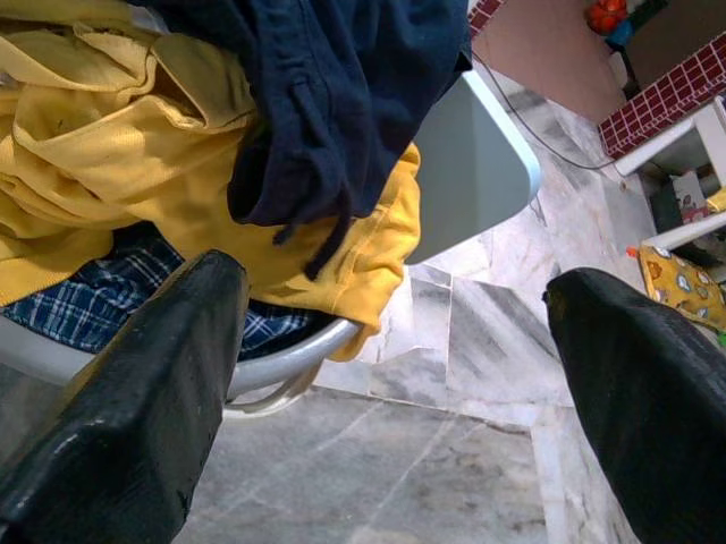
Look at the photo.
<question>Pixel (454, 189) is it farther from camera than pixel (364, 410)? Write 1 for yes and 0 for no.</question>
<answer>0</answer>
<question>closest to cam between pixel (356, 332) and pixel (597, 392)?</question>
<answer>Pixel (597, 392)</answer>
<question>Tell me the distance from the viewpoint to pixel (424, 376). A rough figure will do.</question>
<answer>~1028 mm</answer>
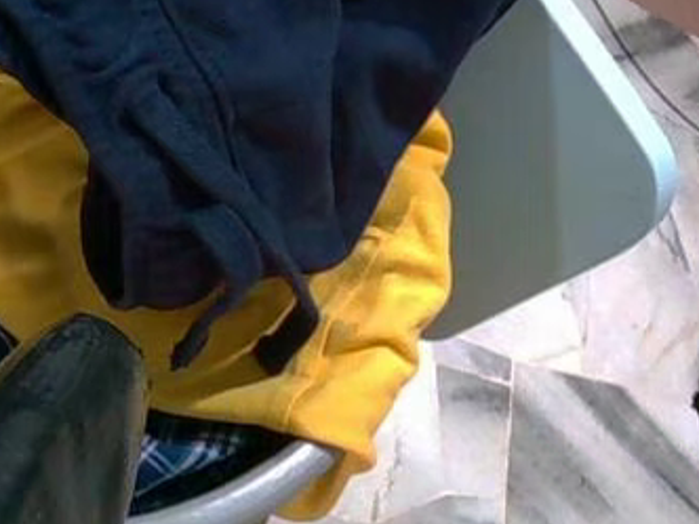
<question>Pixel (617, 150) is it farther from camera than pixel (550, 396)? Write 1 for yes and 0 for no.</question>
<answer>0</answer>
<question>closest to cam between pixel (617, 337) and pixel (66, 9)?</question>
<answer>Pixel (66, 9)</answer>
<question>Tell me the distance from the viewpoint to pixel (114, 306). A rough figure will do.</question>
<answer>~260 mm</answer>
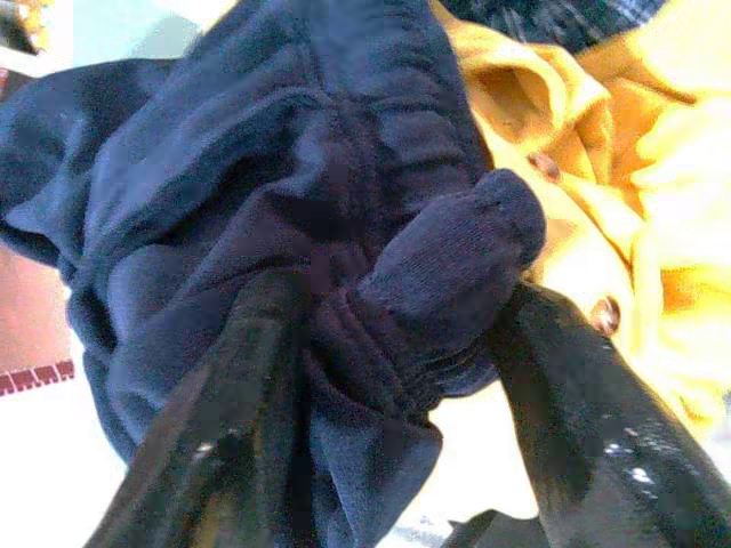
<question>Pixel (392, 126) is it farther from camera than pixel (647, 113)? Write 1 for yes and 0 for no.</question>
<answer>0</answer>
<question>closest to cam between pixel (347, 319) and pixel (350, 256)?</question>
<answer>Pixel (347, 319)</answer>
<question>Tell me the distance from the viewpoint to pixel (661, 348). A rough figure will do.</question>
<answer>~131 mm</answer>
